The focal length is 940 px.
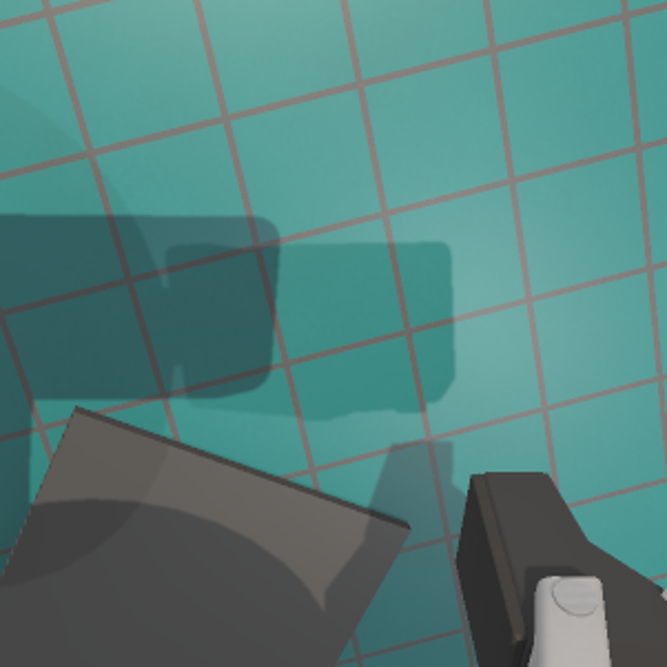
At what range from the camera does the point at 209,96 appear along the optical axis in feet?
0.424

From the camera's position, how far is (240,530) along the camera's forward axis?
15.4 centimetres

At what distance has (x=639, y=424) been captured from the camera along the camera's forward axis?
163mm

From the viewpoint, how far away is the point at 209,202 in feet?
0.442

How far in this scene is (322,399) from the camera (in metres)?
0.150

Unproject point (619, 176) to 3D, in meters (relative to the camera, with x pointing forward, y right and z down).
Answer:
(0.145, 0.043, -0.024)

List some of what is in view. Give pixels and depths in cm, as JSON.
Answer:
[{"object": "tile", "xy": [171, 583], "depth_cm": 15.5}]

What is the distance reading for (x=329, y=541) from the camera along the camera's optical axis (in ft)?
0.518

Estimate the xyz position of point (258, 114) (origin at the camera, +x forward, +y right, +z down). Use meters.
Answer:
(0.131, -0.011, -0.031)

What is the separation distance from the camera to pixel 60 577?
151 mm

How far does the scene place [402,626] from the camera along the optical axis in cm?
17.0
